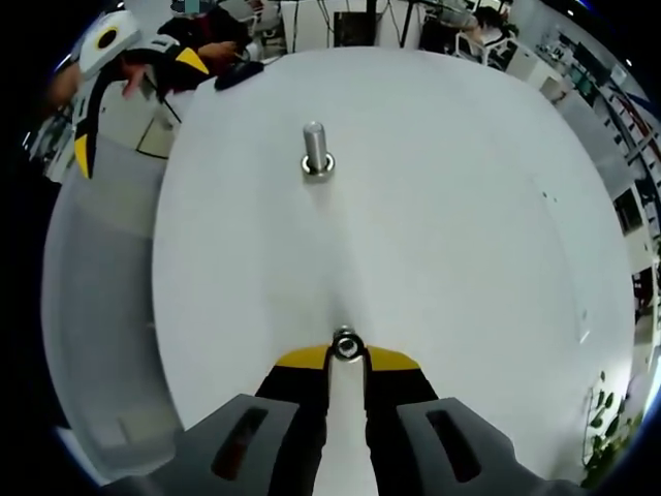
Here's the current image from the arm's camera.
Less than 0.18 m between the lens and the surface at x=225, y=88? No
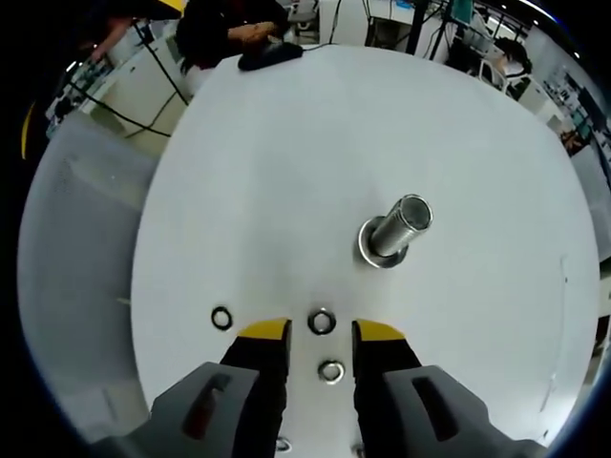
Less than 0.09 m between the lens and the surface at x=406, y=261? No
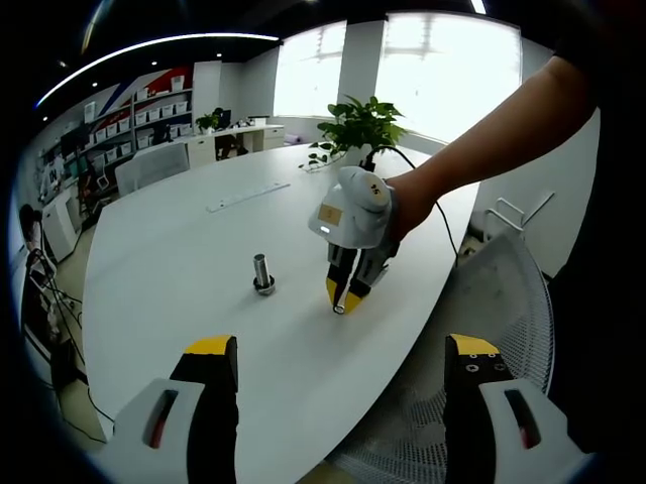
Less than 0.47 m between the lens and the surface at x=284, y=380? Yes
